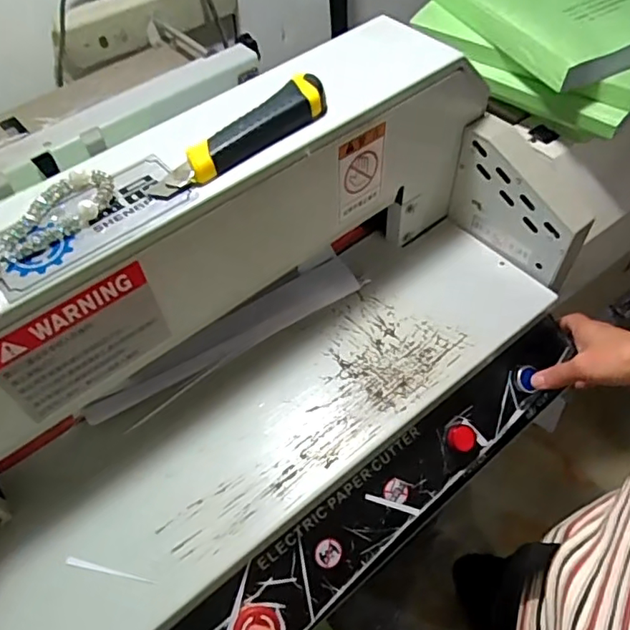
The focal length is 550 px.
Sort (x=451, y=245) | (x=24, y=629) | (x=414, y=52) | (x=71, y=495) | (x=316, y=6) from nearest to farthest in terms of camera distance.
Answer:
(x=24, y=629) → (x=71, y=495) → (x=414, y=52) → (x=451, y=245) → (x=316, y=6)

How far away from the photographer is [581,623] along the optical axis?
0.843ft

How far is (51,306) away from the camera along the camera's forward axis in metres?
0.364

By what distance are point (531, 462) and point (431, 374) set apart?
1.032 meters

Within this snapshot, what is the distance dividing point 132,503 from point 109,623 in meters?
0.090

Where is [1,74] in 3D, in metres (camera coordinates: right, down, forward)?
(-0.720, -0.547, 1.312)

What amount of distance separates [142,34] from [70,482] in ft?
2.587

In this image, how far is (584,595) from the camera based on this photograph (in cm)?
26.9

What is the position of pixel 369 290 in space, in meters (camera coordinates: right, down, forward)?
(0.057, -0.025, 0.587)

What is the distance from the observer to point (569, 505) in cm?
132.6

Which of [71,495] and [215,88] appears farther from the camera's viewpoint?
[215,88]

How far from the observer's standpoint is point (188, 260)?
0.448m

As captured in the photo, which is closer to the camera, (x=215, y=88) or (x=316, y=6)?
(x=215, y=88)

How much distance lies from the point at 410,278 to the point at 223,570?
1.125 feet

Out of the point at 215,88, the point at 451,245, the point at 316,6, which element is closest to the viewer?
the point at 451,245

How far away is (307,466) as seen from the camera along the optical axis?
0.469 meters

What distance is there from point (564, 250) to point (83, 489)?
0.495m

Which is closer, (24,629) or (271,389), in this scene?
(24,629)

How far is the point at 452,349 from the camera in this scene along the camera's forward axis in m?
0.538

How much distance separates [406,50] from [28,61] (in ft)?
3.637

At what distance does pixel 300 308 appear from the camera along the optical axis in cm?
57.5

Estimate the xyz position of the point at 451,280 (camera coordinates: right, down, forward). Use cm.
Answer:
(14.5, -3.5, 59.2)

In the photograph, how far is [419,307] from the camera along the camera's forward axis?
57.1 centimetres
